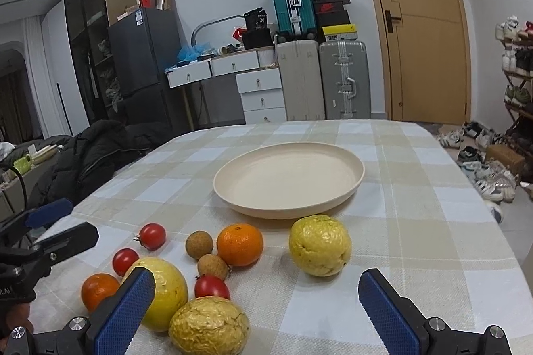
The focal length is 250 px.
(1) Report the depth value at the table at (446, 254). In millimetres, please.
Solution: About 167 mm
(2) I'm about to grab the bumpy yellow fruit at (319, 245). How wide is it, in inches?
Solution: About 1.8 in
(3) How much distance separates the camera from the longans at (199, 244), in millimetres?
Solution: About 219 mm
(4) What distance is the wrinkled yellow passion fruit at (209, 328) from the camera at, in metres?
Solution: About 0.121 m
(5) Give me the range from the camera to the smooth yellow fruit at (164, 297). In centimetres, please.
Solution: About 14.7 cm
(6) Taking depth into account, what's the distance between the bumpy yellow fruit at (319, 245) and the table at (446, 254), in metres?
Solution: About 0.126 m
